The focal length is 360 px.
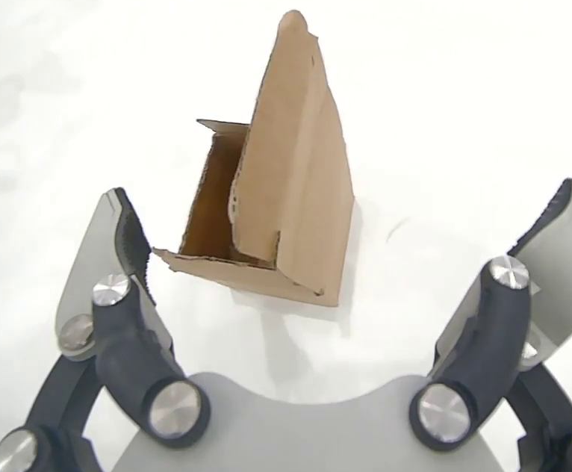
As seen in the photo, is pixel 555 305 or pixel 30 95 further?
pixel 30 95

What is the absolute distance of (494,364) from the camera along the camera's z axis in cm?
6.8

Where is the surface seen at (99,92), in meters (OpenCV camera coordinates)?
(-0.190, -0.143, 0.356)

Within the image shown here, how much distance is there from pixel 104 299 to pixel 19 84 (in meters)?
0.425

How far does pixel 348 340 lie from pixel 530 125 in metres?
0.213

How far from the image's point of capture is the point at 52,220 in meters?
0.326

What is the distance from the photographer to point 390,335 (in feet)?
0.788

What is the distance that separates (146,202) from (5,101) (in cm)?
22.9

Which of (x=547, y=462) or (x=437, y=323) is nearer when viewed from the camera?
(x=547, y=462)

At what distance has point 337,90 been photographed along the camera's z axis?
11.75 inches

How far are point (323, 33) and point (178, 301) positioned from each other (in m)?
0.269

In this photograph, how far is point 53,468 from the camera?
0.076m

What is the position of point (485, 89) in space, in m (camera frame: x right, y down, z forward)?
(0.165, -0.120, 0.265)

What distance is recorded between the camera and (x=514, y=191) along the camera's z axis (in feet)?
0.789

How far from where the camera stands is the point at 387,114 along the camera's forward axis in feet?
0.922

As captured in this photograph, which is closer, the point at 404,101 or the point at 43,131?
the point at 404,101

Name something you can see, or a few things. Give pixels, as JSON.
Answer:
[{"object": "carton", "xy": [299, 175]}]

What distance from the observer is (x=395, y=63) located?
29.2 centimetres
